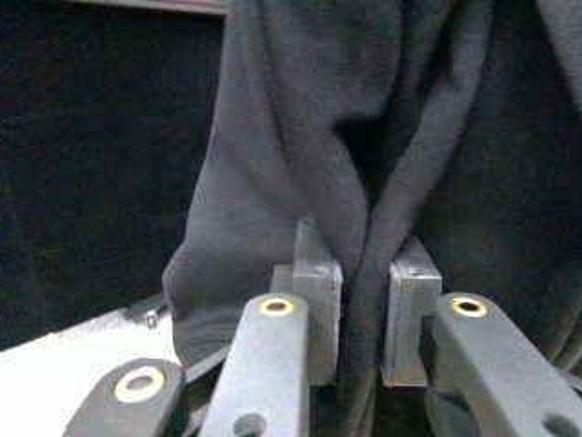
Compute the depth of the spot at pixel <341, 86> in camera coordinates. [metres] 0.081 metres from the camera.
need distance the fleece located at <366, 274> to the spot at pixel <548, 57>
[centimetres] Roughly 5.9 centimetres.
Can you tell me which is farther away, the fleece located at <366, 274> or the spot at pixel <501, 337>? The fleece located at <366, 274>, it's more distant.
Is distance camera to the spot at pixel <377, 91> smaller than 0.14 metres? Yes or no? Yes.
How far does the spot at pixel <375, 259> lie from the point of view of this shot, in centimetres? 8.0 centimetres.
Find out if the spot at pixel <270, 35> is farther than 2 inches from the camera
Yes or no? Yes.
